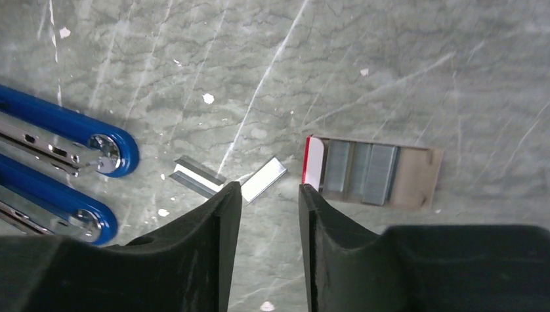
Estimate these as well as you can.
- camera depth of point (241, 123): 7.3 in
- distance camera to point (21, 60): 8.2 in
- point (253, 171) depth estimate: 7.5 in
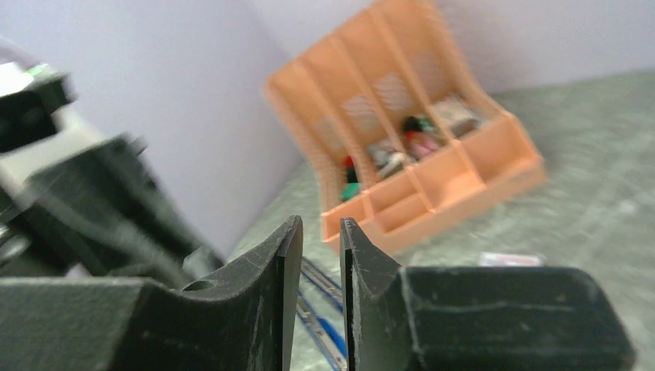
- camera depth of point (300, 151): 39.5 in
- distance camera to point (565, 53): 21.9 in
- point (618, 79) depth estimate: 20.5 in
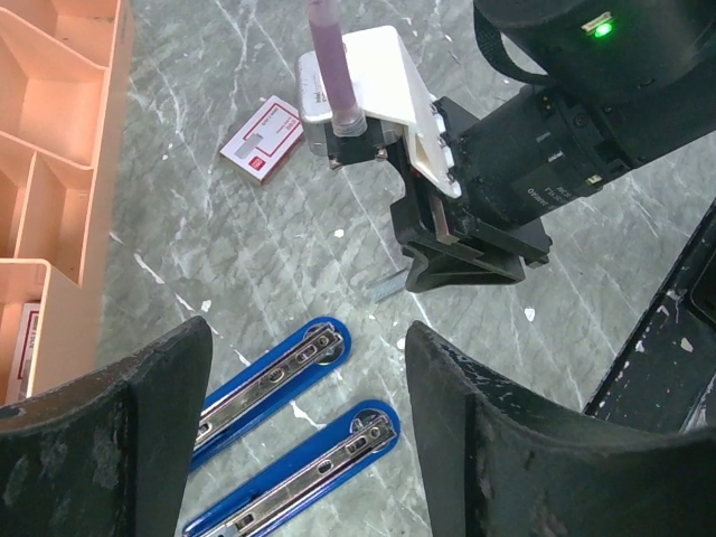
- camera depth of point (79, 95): 13.0 in
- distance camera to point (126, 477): 3.3 in
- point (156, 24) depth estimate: 15.5 in
